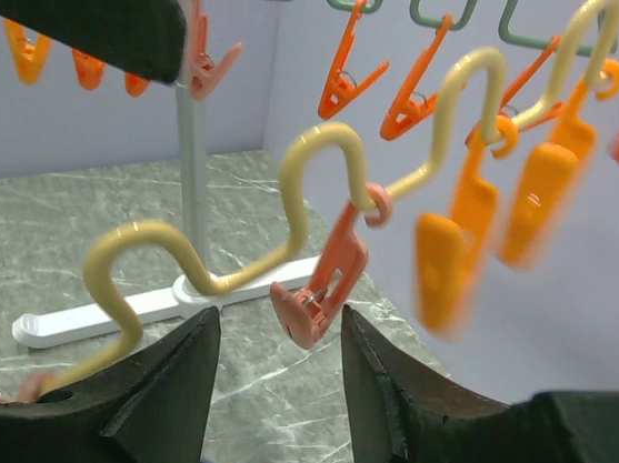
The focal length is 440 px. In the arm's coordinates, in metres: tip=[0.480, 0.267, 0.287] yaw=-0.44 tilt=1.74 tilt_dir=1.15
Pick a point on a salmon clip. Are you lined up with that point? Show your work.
Salmon clip: at (319, 293)
Where the gripper would land if lowered straight down: below the picture
Offset right in the picture ≈ 0.014 m
Offset up in the picture ≈ 0.009 m
Picture right, in the arm's axes = (cos(yaw), sin(yaw)) = (cos(-0.44), sin(-0.44)) = (0.905, -0.426)
Picture up, in the arm's axes = (-sin(yaw), cos(yaw)) = (0.426, 0.905)
Move = offset right * picture right + offset up * picture up = 0.014 * (0.905, -0.426) + 0.009 * (0.426, 0.905) = (0.017, 0.002) m
Target = tip + move = (0.480, 0.267) + (0.017, 0.002) = (0.497, 0.269) m
Length of the move = sqrt(0.017^2 + 0.002^2) = 0.017 m
Lined up (within 0.02 m)? 0.017 < 0.02, so yes
